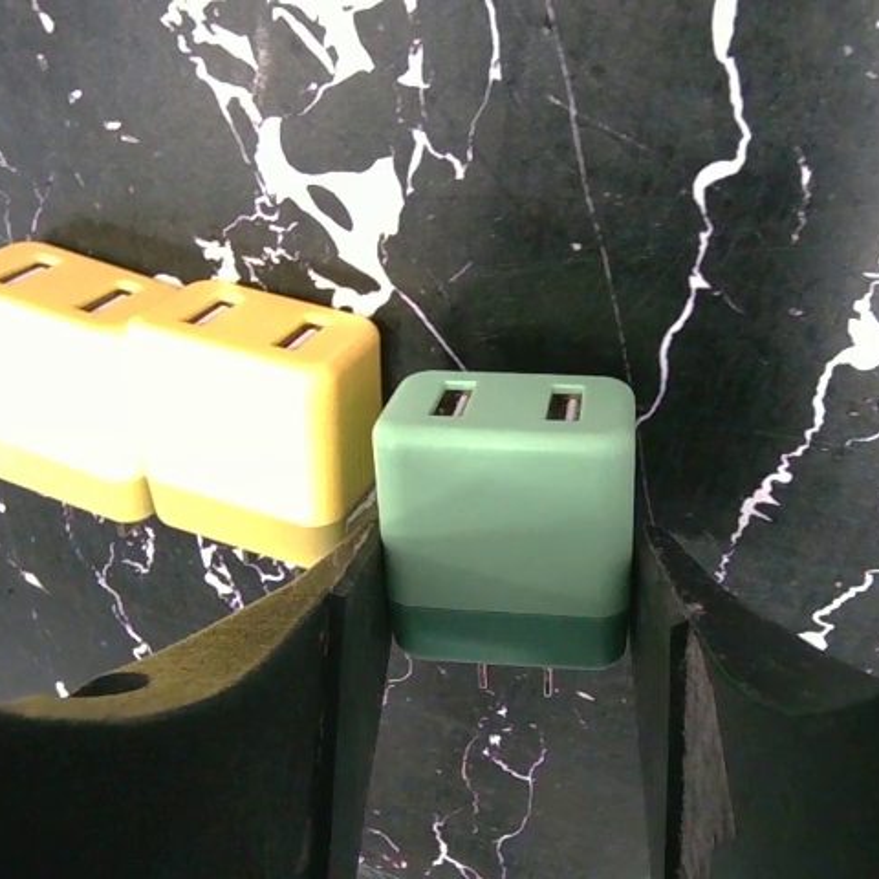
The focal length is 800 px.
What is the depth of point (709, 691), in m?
0.075
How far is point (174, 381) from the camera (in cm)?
13.7
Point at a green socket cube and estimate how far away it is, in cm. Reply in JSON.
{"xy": [502, 444], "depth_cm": 11.8}
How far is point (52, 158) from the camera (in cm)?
14.9
